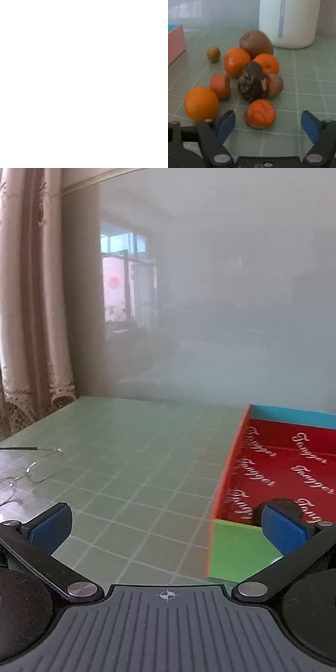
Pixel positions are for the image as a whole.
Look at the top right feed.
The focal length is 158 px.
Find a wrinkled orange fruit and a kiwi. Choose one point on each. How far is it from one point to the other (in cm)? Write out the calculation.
Wrinkled orange fruit: at (260, 116), depth ≈ 15.0 cm
Kiwi: at (256, 44), depth ≈ 22.3 cm
Difference across the image ≈ 8.6 cm
Depth difference = 22.3 − 15.0 = 7.3 cm
Distance = √(difference across the image² + depth difference²) = √(8.6² + 7.3²) = 11.3 cm
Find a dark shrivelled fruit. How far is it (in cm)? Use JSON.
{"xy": [252, 84], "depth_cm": 16.6}
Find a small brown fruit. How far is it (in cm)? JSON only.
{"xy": [213, 54], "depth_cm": 24.7}
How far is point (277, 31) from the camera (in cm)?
29.3
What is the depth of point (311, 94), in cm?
20.5
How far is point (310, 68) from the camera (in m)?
0.259
